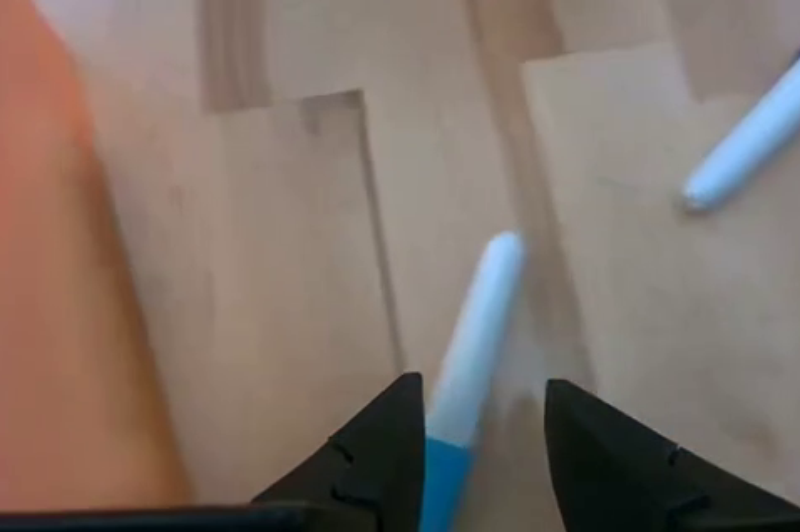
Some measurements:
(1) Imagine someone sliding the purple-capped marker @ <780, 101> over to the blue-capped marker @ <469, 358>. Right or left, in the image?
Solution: left
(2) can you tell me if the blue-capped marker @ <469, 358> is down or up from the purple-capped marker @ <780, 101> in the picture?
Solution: down
